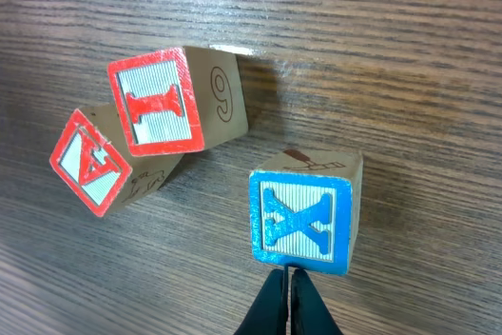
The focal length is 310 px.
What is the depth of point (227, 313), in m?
0.150
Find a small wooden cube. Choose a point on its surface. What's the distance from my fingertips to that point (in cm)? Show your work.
Where the fingertips would meet: at (288, 283), depth ≈ 9.5 cm
Small wooden cube: at (111, 177), depth ≈ 10.7 cm
Forward = object depth - fingertip depth = 10.7 - 9.5 = 1.2 cm
Right of the fingertips ≈ -6.2 cm
Down from the fingertips ≈ -3.2 cm
Total distance = sqrt(forward^2 + right^2 + down^2) = sqrt(1.2^2 + (-6.2)^2 + (-3.2)^2) = 7.1 cm
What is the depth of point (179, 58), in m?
0.085
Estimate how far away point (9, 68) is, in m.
0.150
